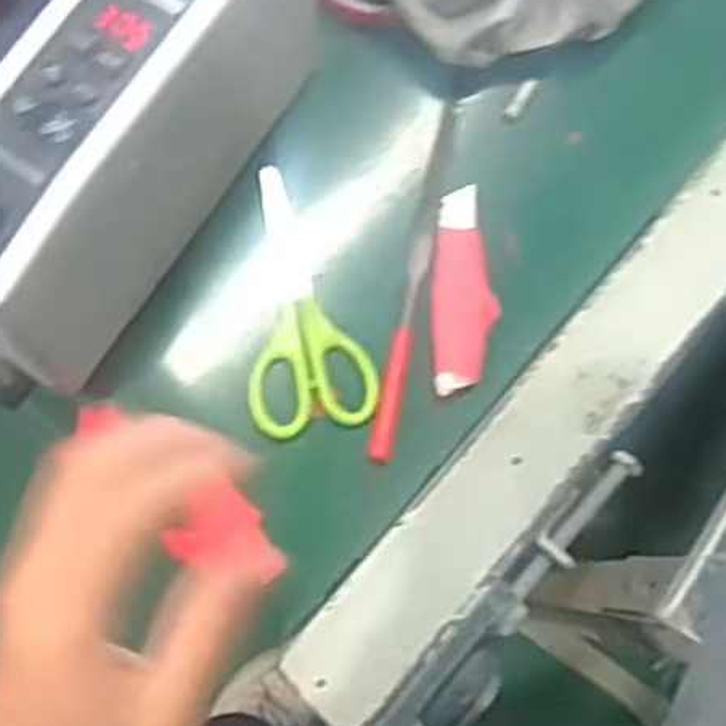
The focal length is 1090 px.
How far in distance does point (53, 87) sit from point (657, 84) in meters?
0.32

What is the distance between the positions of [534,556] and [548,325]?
0.11 metres

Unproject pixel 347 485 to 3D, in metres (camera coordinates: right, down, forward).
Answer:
(-0.007, 0.054, 0.500)

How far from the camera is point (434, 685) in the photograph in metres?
0.49

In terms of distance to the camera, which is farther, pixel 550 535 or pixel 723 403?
pixel 723 403

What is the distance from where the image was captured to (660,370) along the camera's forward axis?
514 millimetres

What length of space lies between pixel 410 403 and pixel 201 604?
21.6cm

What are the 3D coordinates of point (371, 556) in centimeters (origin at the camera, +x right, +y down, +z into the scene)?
(0.3, 8.4, 49.4)

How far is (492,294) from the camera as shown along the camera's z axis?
1.701 ft

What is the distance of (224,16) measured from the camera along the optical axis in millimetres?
395

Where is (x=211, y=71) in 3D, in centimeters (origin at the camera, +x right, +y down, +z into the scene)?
(-5.9, -11.4, 41.1)

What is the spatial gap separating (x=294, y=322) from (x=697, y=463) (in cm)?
27.8

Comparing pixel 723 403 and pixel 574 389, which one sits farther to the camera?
pixel 723 403

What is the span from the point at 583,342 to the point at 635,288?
38 millimetres

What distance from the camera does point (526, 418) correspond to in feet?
1.66

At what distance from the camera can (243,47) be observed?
42.2 cm

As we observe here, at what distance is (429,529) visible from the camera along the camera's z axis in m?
0.50

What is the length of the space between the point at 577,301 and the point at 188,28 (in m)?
0.23

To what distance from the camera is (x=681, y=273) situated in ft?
1.72

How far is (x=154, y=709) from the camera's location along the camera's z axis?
29.8 cm
